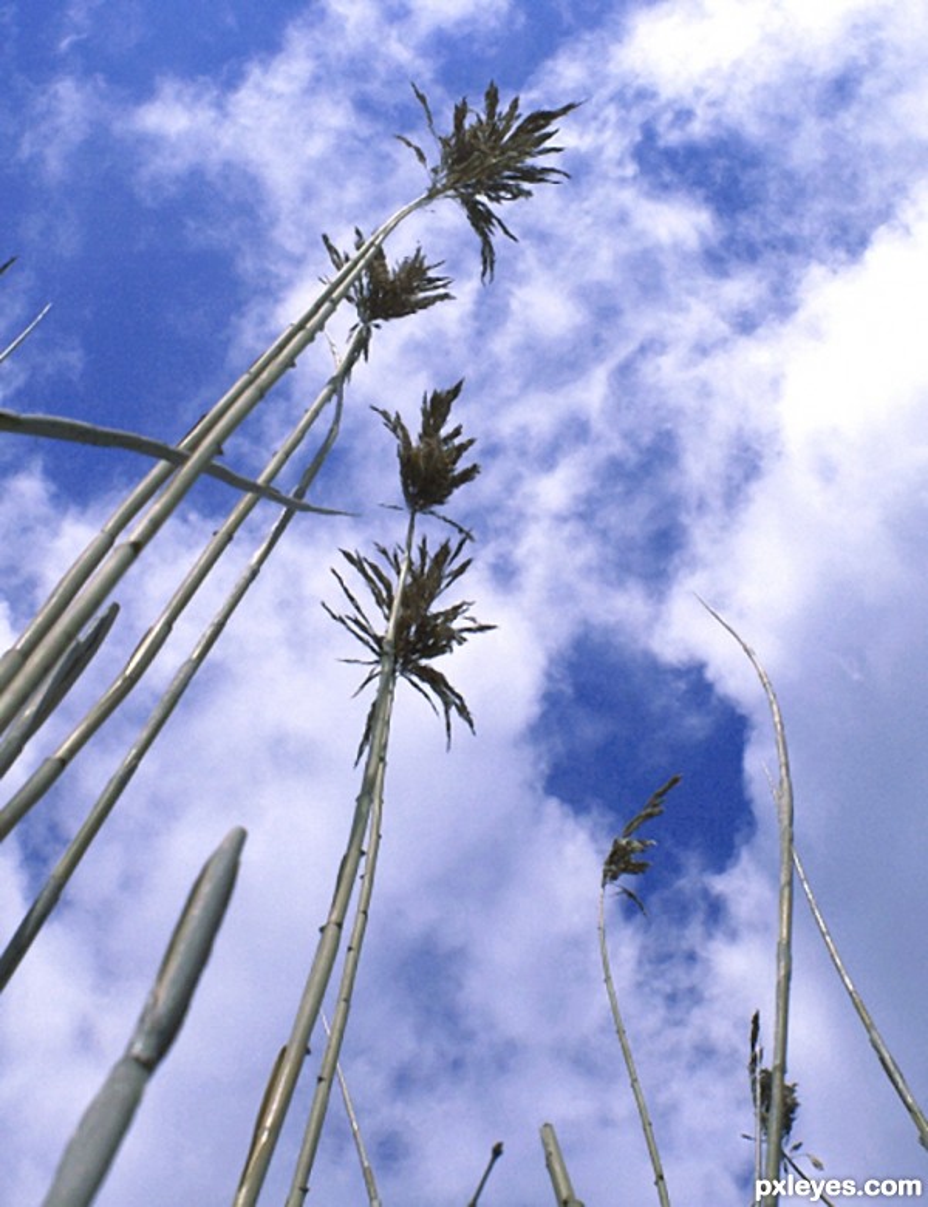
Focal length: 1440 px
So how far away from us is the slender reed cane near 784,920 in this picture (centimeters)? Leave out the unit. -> 191
